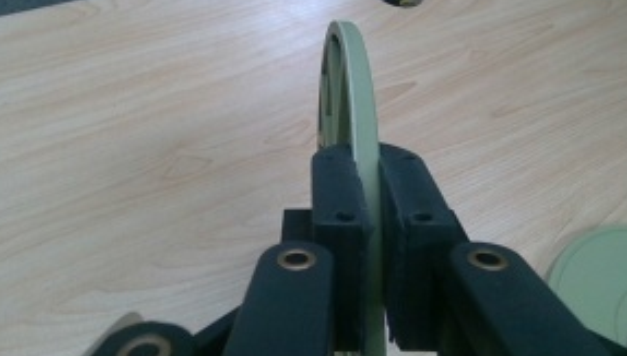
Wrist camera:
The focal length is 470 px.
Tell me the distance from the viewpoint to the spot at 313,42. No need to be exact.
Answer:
approx. 37 cm
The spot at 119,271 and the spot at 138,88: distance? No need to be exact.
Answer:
approx. 13 cm
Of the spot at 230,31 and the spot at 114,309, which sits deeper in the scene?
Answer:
the spot at 230,31
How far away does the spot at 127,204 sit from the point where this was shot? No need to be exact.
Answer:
approx. 27 cm
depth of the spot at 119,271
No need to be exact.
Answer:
approx. 25 cm
